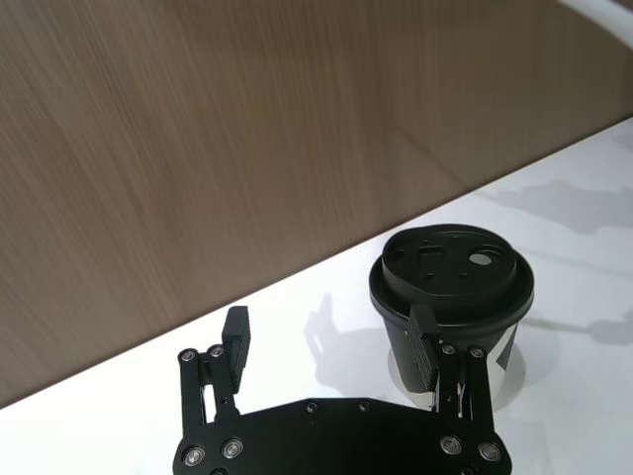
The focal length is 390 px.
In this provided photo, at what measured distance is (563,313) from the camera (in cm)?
30.1

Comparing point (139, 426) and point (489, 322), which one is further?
point (139, 426)

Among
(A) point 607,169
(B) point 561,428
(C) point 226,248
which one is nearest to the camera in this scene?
(B) point 561,428

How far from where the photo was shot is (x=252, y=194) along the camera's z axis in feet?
1.222

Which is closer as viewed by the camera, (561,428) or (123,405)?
(561,428)

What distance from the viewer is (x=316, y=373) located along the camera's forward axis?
1.005 feet

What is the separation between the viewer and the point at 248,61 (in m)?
0.324

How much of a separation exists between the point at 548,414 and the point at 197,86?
1.117 feet

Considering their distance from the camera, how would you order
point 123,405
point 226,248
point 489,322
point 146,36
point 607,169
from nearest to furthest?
point 489,322 → point 146,36 → point 123,405 → point 226,248 → point 607,169

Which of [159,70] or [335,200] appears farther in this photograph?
[335,200]

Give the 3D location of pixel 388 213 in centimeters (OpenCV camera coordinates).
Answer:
(8.6, -3.1, 45.9)

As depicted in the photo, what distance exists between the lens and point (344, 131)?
0.390 meters

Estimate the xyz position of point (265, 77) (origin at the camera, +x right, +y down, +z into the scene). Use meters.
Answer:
(-0.043, -0.140, 0.335)

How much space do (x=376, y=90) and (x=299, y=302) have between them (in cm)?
22.4

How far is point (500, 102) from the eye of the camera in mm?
468

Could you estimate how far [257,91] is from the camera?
1.104 feet

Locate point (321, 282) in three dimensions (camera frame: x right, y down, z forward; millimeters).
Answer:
(7, 45, 406)

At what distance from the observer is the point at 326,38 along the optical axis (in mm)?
344

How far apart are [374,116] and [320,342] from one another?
23.1 centimetres

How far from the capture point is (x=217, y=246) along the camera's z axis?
0.377 meters

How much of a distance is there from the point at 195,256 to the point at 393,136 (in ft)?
0.788

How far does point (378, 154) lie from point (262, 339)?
0.226m

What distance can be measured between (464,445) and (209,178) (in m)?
0.298
